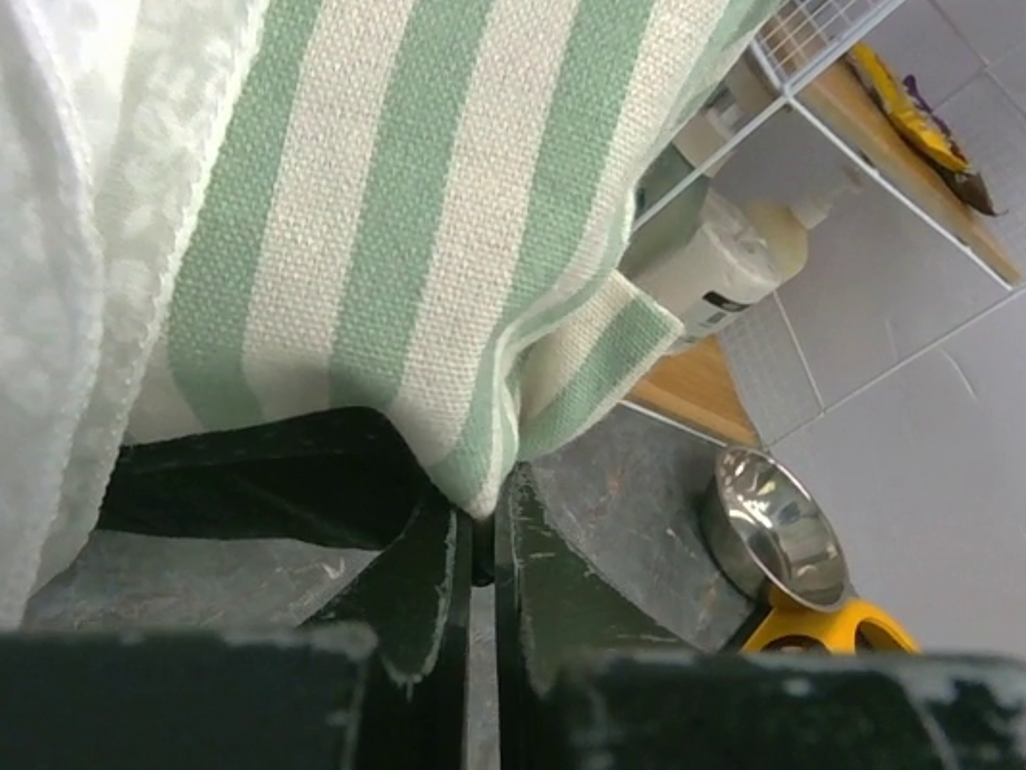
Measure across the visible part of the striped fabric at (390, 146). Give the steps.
True size ~ 6.0 cm
Endpoints: (241, 95), (628, 228)
Apparent size = sqrt((628 - 241)**2 + (228 - 95)**2) = 409 px
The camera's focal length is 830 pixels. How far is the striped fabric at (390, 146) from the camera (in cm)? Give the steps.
Distance from the camera = focal length * true size / apparent size = 830 * 6.0 / 409 = 12.2 cm
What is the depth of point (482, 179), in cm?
12.3
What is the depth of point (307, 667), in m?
0.033
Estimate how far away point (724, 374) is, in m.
0.769
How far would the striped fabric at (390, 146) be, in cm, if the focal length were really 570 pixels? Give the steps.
Distance from the camera = focal length * true size / apparent size = 570 * 6.0 / 409 = 8.4 cm
